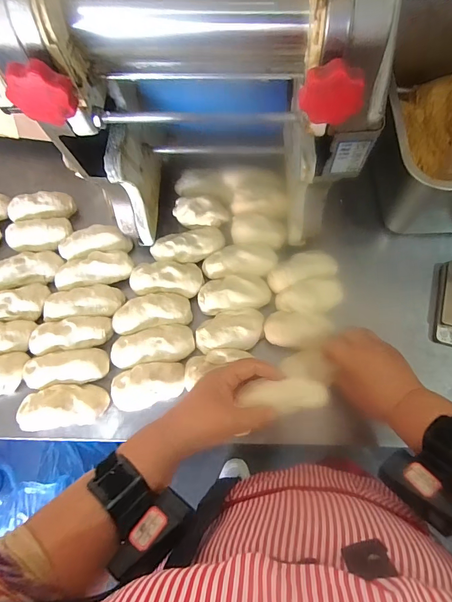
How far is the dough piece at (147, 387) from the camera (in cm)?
47.2
